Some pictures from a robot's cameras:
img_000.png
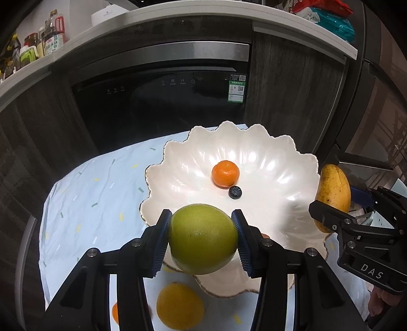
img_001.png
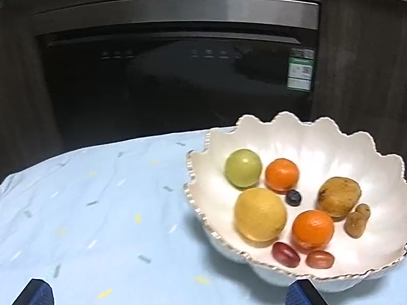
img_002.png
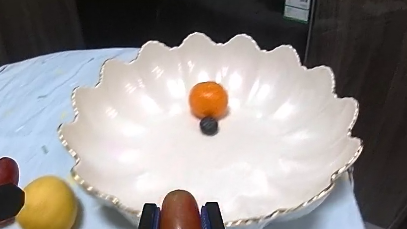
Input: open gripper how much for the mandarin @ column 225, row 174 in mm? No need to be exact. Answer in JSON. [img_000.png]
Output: {"estimate_mm": 47}
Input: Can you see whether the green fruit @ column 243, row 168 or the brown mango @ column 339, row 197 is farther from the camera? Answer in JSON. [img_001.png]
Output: {"estimate": "green fruit"}
